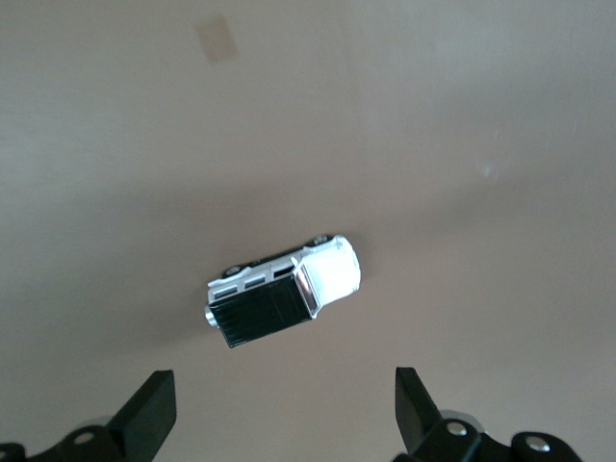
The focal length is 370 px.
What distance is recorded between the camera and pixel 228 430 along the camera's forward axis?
38.6 centimetres

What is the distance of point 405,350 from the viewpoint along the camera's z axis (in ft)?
1.23

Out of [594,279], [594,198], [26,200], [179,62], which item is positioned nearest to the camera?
[179,62]

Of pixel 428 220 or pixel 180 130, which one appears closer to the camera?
pixel 180 130

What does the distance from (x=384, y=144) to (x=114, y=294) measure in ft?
0.88

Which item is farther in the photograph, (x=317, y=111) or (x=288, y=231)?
(x=288, y=231)

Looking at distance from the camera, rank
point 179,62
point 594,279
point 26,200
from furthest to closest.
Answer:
point 594,279, point 26,200, point 179,62

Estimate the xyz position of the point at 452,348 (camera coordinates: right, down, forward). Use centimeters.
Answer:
(14.4, 11.6, 37.8)

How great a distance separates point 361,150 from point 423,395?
223 mm

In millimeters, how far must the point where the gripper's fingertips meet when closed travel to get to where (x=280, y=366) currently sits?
216

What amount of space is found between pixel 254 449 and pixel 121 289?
0.725ft

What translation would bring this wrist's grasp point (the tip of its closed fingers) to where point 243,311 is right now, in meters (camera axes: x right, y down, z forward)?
(-0.042, -0.002, 0.128)

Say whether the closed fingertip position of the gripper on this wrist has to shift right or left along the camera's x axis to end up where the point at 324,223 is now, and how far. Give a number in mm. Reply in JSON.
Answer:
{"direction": "right", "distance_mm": 22}

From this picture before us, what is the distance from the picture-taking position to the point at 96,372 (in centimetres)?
35.3

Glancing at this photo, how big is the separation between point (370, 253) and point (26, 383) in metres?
0.34

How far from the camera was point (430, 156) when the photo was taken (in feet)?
1.04

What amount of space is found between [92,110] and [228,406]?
0.979 feet

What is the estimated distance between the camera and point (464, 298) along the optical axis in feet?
1.19

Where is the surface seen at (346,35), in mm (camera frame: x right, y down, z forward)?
(27, -152, 282)

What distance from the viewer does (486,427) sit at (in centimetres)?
41.4

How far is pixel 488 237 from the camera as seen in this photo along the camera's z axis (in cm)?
34.3

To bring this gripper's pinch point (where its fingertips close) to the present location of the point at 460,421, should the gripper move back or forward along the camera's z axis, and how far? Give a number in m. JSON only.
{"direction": "back", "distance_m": 0.057}

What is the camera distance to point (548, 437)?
0.10 metres

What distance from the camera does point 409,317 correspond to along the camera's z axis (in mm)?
363

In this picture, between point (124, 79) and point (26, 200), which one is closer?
point (124, 79)

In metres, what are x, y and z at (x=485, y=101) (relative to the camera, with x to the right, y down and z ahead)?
(0.144, -0.110, 0.306)

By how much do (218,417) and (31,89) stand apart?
333mm
